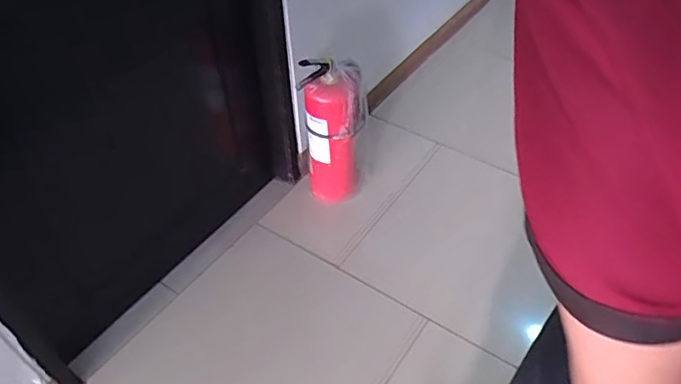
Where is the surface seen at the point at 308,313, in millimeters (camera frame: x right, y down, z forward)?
(-86, 334, 1545)

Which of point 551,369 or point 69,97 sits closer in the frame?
point 551,369

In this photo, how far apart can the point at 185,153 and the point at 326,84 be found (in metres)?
0.45

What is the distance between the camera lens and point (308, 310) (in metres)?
1.55

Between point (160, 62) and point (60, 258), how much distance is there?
52.5 cm

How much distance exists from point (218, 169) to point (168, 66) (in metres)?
0.43

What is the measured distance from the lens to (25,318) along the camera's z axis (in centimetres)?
129.8

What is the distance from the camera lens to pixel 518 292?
63.91 inches

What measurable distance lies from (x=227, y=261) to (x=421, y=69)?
1097 millimetres

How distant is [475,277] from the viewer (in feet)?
5.38

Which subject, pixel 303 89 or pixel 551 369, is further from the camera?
pixel 303 89

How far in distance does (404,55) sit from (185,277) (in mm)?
1104

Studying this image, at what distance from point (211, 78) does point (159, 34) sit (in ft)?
0.96

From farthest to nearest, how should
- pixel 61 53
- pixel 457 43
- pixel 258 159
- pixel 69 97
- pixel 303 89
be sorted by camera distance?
pixel 457 43 → pixel 258 159 → pixel 303 89 → pixel 69 97 → pixel 61 53

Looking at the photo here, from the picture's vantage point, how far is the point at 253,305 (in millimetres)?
1526

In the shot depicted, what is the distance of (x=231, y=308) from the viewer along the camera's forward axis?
1.51m

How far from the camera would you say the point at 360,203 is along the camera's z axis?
64.63 inches

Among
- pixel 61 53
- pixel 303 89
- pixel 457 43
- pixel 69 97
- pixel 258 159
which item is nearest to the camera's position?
pixel 61 53

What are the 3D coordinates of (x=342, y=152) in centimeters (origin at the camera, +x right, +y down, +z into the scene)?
(0.5, -10.6, 149.7)

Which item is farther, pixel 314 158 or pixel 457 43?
pixel 457 43

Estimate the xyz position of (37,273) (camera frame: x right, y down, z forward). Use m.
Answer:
(-0.704, 0.189, 1.317)

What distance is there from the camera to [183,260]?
1.55 m

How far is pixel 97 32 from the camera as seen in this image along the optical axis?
1021mm
